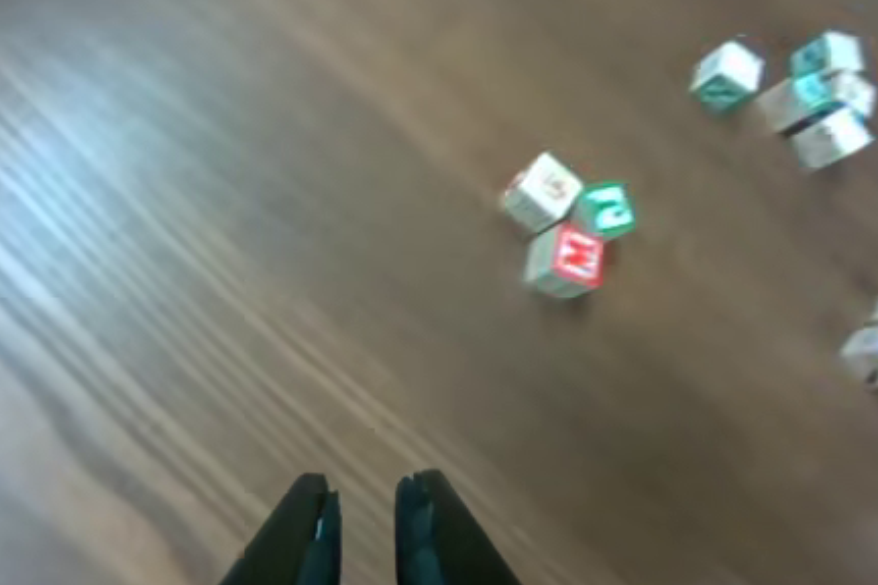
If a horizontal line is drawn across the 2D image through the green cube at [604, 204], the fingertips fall below it.
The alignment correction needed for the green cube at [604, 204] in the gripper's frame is 13.1 cm to the right and 6.0 cm down.
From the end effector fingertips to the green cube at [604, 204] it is 32.3 cm.
